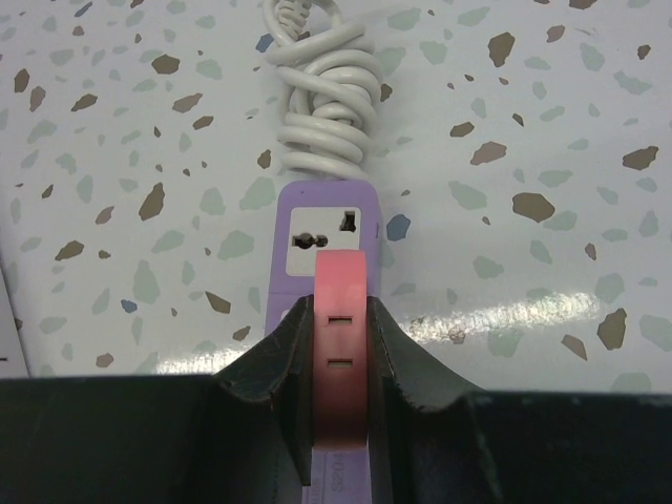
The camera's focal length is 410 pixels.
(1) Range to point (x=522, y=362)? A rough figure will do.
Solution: Maybe 20 cm.
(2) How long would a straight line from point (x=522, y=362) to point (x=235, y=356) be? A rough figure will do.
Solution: Just about 14 cm.
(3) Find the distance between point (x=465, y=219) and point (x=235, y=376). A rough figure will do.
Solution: I get 17 cm.
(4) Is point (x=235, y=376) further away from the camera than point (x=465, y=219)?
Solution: no
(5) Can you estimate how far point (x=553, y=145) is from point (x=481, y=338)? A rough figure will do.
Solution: Best guess: 11 cm.
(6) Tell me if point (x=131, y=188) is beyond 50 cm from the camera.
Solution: no
